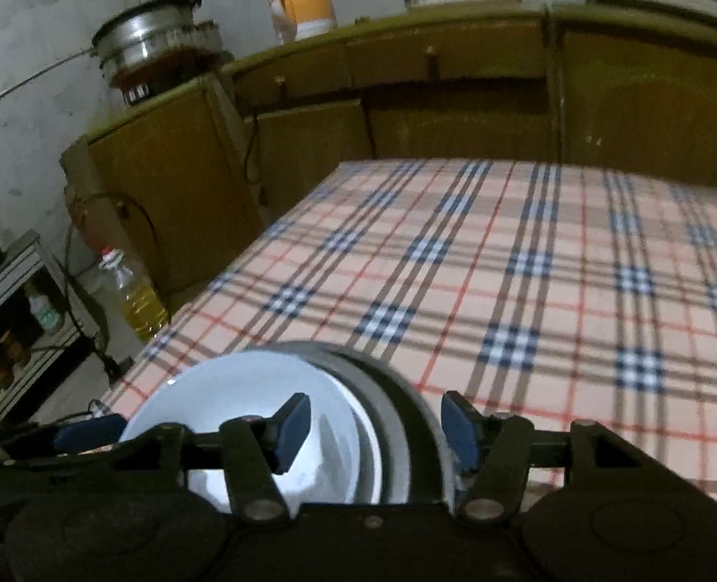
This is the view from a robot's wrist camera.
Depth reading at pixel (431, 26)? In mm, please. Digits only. 528
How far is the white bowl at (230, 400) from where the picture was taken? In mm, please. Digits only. 180
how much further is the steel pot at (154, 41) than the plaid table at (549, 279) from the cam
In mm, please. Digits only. 449
